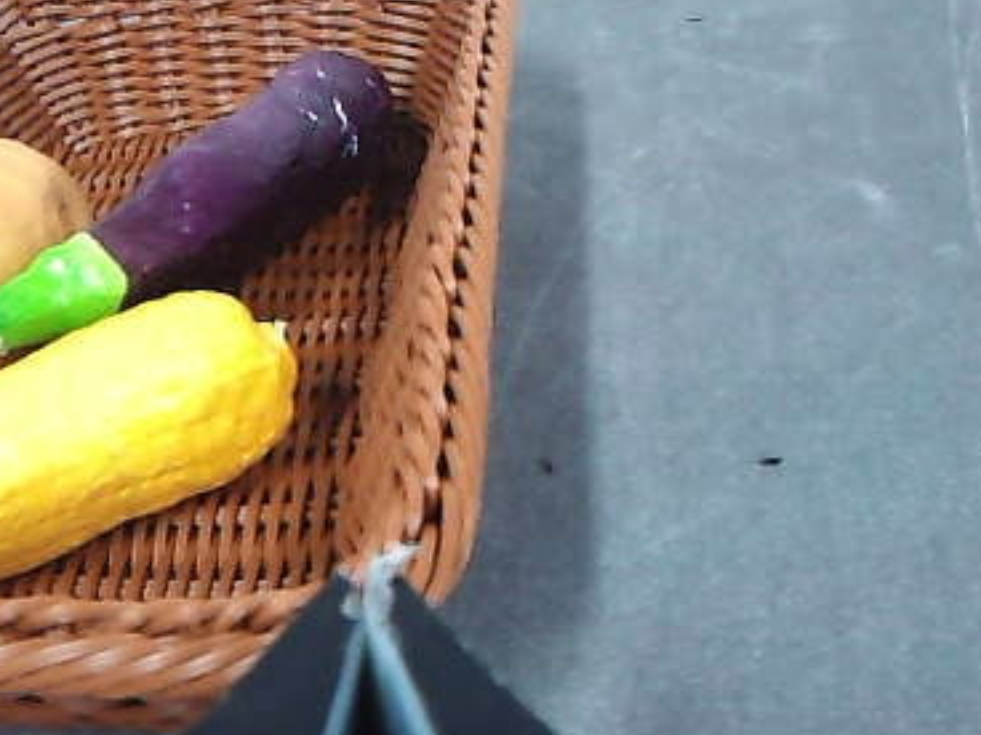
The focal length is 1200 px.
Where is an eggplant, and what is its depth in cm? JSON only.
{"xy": [238, 190], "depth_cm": 30.2}
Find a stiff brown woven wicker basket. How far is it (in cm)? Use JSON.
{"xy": [97, 57], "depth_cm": 41.2}
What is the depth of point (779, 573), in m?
0.260
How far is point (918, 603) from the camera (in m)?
0.250
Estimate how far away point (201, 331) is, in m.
0.261
